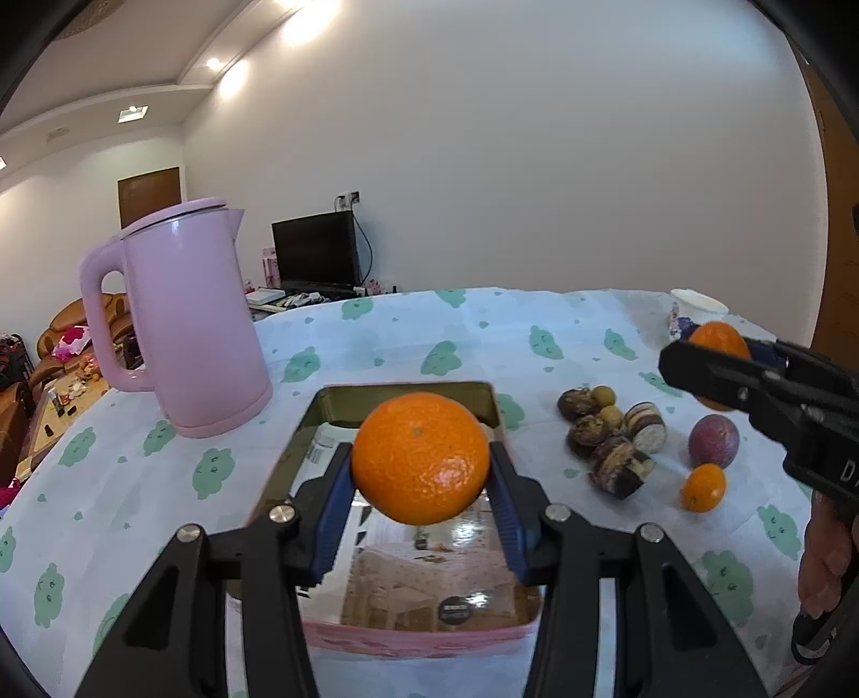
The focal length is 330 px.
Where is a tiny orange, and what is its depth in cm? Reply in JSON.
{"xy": [419, 451], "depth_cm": 9.6}
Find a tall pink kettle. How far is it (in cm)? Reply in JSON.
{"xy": [207, 374], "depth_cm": 26.8}
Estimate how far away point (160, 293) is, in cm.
22.2
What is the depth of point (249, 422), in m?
0.303
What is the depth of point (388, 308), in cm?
43.8
